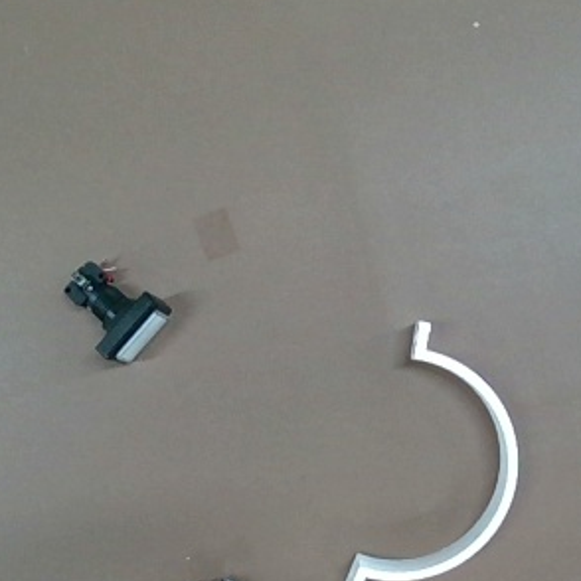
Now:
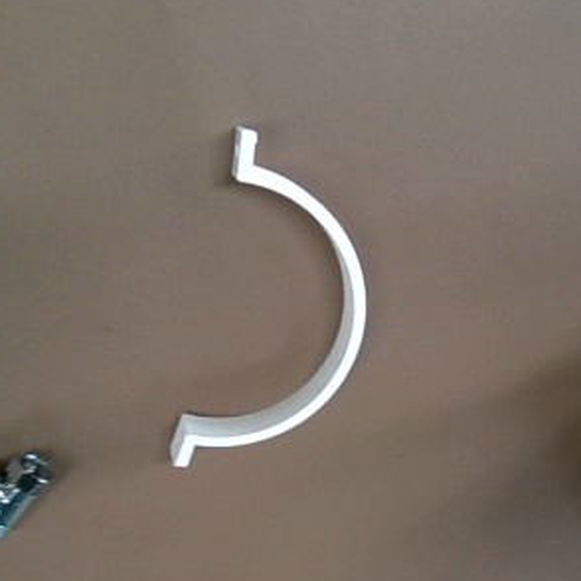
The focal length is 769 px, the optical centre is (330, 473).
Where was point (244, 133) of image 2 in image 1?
[420, 324]
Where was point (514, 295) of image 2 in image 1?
out of view
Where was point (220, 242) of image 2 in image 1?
[398, 410]
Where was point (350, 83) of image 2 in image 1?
[506, 292]
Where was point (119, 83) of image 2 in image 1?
[330, 294]
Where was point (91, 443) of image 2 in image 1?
[279, 574]
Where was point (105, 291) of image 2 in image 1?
[304, 446]
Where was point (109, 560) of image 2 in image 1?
out of view
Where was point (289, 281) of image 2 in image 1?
[453, 444]
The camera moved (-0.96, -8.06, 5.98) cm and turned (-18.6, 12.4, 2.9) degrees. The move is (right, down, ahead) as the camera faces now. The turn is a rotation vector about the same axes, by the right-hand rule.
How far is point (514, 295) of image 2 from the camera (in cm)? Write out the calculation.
Same point in image 1: out of view, so can't triangulate
Estimated depth: about 48.0 cm
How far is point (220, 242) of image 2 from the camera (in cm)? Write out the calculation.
Same point in image 1: (398, 410)
Lens distortion: small
With the camera's turn undone = (398, 410) rotated by (18.6, -12.4, -2.9) degrees = (218, 141)
Shift in y = 141 - 242 = -101 px
Pixels from centre = 141 - 473 = -332 px
Depth = (focal length * move down - pixels from centre * move ahead) / shift = (769 * (-8.06) - (-332) * 5.98) / (-101) = (-6198.14 - (-1985.36)) / (-101) = -4212.78 / (-101) = 41.7 cm
